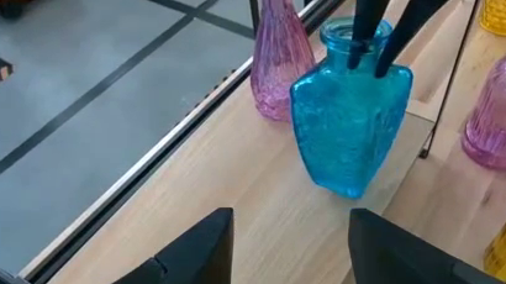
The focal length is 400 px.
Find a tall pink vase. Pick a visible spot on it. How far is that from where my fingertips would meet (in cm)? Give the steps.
Where the fingertips would meet: at (297, 226), depth ~ 11.0 cm
Tall pink vase: at (284, 61), depth ~ 35.3 cm
Ahead = object depth - fingertip depth = 35.3 - 11.0 = 24.3 cm
Right of the fingertips ~ 1.1 cm
Down from the fingertips ~ -10.3 cm
Total distance = sqrt(ahead**2 + right**2 + down**2) = sqrt(24.3**2 + 1.1**2 + (-10.3)**2) = 26.4 cm
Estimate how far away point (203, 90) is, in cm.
178.5
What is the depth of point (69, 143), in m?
1.68
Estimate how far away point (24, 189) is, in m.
1.56
